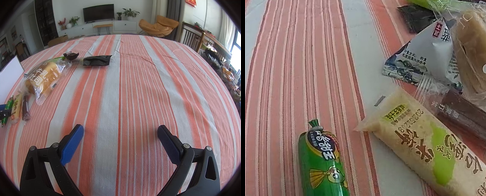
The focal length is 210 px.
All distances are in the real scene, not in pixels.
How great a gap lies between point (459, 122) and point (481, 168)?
3.4 centimetres

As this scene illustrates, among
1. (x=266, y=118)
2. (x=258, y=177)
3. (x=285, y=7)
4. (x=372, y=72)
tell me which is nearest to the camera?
(x=258, y=177)

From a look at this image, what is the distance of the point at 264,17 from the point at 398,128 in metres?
0.184

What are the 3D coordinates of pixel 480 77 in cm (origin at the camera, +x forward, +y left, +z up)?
(13.1, -7.9, 1.7)

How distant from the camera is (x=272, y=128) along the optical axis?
128mm

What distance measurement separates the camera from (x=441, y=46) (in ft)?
0.438

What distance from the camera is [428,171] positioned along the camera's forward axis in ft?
0.348

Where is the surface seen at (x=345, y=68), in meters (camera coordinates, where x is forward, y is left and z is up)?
(0.159, 0.014, 0.022)

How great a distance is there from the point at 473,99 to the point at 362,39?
0.102 meters

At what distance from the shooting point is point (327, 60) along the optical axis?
163mm

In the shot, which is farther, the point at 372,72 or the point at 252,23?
the point at 252,23

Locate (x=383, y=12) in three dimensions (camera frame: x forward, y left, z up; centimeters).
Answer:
(20.6, -1.9, 8.9)

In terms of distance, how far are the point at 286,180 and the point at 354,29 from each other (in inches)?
5.46

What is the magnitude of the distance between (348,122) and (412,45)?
0.068 metres

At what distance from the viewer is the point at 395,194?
11.0 centimetres

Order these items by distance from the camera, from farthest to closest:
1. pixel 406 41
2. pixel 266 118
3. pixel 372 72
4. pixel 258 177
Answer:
pixel 406 41, pixel 372 72, pixel 266 118, pixel 258 177

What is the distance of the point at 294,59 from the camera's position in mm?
164

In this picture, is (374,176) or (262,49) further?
(262,49)

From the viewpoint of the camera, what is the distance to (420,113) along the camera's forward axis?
12.3 centimetres

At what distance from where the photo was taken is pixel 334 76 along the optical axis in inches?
6.09

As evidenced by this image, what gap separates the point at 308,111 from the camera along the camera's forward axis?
0.137 meters

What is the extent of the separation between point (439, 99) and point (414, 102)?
0.101 ft

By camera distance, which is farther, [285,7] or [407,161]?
[285,7]
